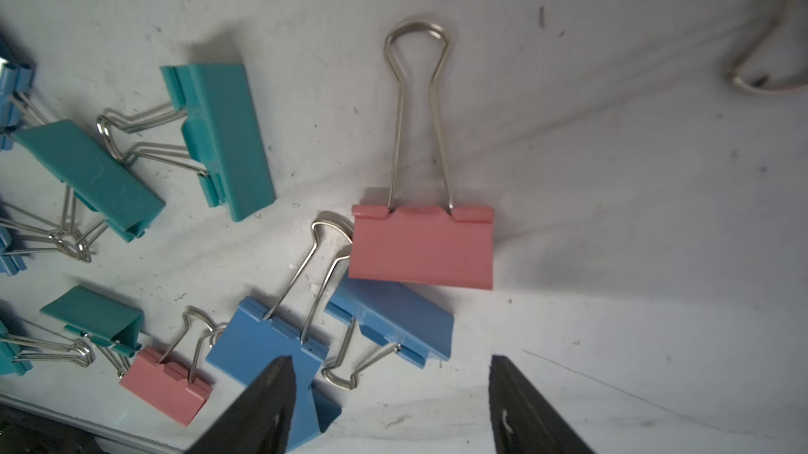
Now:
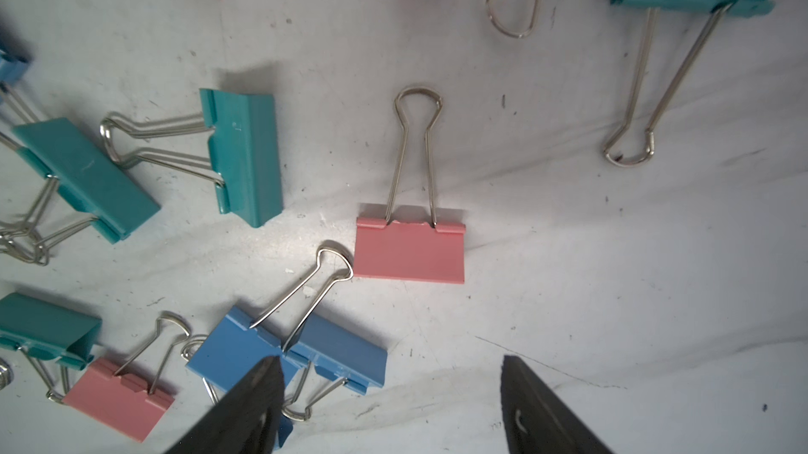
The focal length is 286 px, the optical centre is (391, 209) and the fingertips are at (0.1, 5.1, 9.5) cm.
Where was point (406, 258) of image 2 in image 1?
[414, 253]
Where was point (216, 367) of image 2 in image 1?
[236, 362]
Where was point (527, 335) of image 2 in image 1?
[598, 353]
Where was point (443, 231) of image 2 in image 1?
[462, 219]
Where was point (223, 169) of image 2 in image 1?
[204, 158]
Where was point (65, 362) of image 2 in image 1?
[117, 349]
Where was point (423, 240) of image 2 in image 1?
[437, 231]
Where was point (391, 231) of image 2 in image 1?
[396, 221]
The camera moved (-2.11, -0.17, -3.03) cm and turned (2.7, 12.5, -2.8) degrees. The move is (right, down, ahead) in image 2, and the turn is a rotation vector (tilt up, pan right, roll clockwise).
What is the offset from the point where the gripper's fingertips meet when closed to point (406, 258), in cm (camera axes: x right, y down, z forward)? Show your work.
In image 1: (414, 253)
Lens distortion: small
Corrected for the turn = (414, 253) rotated by (-2.7, -12.5, 2.8) degrees = (349, 267)
Parallax in x = 349 − 406 = -57 px
Pixels from centre = 349 − 391 = -42 px
Depth = (focal length × move right − pixels from centre × move ahead) / parallax = (286 × (-2.11) − (-42) × (-3.03)) / (-57) = (-603.46 − 127.26) / (-57) = -730.72 / (-57) = 12.8 cm
Right of the camera = (x − centre x) × depth / focal length = (406 − 391) × 12.8 / 286 = 0.7 cm
Down from the camera = (y − centre y) × depth / focal length = (258 − 209) × 12.8 / 286 = 2.2 cm
From the fingertips = (right, down, depth) − fingertips = (0.7, 2.2, 12.8) − (0.1, 5.1, 9.5) = (0.6, -2.9, 3.3) cm
Between the fingers? no
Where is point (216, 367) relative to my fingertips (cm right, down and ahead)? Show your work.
In image 1: (236, 362)
Lens distortion: small
Corrected for the turn = (236, 362) rotated by (-2.7, -12.5, 2.8) degrees = (126, 397)
Parallax in x = 126 − 216 = -90 px
Pixels from centre = 126 − 391 = -265 px
Depth = (focal length × move right − pixels from centre × move ahead) / parallax = (286 × (-2.11) − (-265) × (-3.03)) / (-90) = (-603.46 − 802.95) / (-90) = -1406.41 / (-90) = 15.6 cm
Right of the camera ≈ -9.5 cm
Down from the camera ≈ 8.0 cm
From the fingertips = (right, down, depth) − fingertips = (-9.5, 8.0, 15.6) − (0.1, 5.1, 9.5) = (-9.6, 2.9, 6.1) cm
Between the fingers? no
